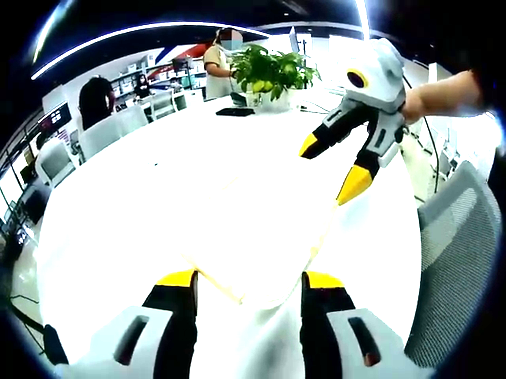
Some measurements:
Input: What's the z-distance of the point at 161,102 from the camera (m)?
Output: 2.382 m
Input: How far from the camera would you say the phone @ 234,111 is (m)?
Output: 0.666 m
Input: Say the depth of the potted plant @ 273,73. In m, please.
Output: 0.539 m
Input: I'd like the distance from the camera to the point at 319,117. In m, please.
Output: 0.607 m
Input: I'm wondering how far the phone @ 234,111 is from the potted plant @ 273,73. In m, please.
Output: 0.240 m
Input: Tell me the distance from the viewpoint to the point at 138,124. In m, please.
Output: 0.770 m
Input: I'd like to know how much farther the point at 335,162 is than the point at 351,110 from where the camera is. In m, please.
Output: 0.172 m
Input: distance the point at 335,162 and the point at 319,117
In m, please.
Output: 0.379 m
